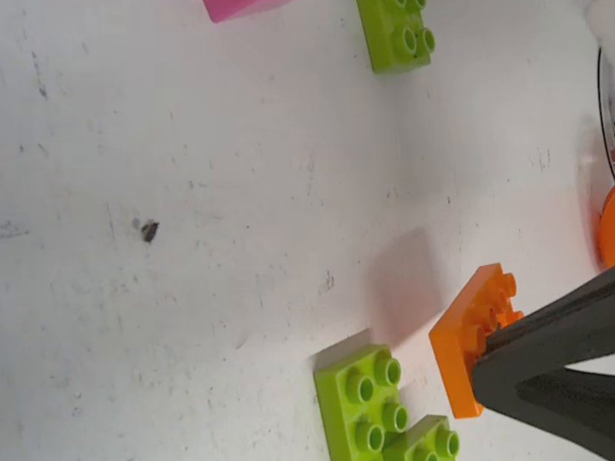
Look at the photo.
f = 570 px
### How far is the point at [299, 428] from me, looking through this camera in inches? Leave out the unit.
7.2

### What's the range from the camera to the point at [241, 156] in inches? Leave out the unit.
7.0

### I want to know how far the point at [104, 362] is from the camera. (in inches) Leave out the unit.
5.5

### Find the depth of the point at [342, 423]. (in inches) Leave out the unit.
7.3

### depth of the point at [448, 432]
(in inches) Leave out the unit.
8.1

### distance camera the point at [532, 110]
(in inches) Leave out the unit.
14.6

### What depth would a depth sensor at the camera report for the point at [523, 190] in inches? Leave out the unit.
13.5

